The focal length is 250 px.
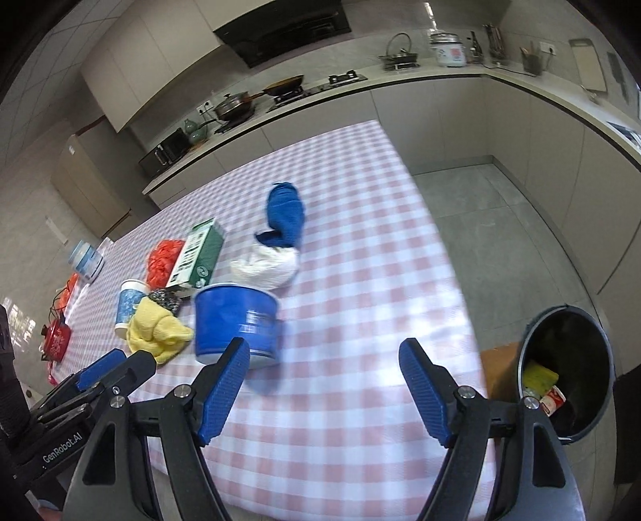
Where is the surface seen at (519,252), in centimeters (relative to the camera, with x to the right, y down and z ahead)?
(110.1, -13.6, 104.4)

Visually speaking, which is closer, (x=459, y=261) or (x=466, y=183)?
(x=459, y=261)

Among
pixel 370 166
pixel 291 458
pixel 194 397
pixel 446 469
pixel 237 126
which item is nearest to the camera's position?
pixel 446 469

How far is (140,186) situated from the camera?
1860mm

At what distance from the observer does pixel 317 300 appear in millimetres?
239

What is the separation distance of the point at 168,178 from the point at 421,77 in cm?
214.2

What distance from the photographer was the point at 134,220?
181.0 centimetres

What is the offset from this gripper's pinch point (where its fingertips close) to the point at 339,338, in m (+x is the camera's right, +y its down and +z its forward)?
(0.014, 0.016, 0.077)

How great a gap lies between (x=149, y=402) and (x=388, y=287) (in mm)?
201

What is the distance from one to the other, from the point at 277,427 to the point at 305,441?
0.027m

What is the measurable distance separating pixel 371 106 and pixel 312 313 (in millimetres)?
1608

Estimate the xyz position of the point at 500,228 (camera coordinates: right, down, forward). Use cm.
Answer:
(107.4, -28.9, 117.7)

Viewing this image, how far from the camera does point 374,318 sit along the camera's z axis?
0.676 feet

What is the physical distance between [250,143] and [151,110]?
1391 millimetres

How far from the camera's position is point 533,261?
38.35 inches

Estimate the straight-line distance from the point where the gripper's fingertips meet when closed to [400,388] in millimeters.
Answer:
80

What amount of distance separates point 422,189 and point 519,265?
0.897m

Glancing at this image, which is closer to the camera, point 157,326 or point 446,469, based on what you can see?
point 446,469

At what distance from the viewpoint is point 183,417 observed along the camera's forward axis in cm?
6.0

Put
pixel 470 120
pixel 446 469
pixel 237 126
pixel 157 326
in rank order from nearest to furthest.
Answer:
pixel 446 469 < pixel 157 326 < pixel 470 120 < pixel 237 126

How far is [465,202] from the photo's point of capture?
1.397 metres

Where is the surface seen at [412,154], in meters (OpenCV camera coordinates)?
(0.678, -0.912, 1.589)

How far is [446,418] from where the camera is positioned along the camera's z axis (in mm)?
63

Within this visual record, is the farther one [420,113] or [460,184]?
[460,184]

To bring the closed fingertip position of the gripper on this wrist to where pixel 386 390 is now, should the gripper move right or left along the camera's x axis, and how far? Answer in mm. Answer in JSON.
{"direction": "right", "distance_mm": 47}

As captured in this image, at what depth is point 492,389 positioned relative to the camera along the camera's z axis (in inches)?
17.17

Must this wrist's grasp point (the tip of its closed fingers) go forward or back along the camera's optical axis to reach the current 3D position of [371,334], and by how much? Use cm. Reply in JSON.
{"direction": "forward", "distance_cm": 6.8}
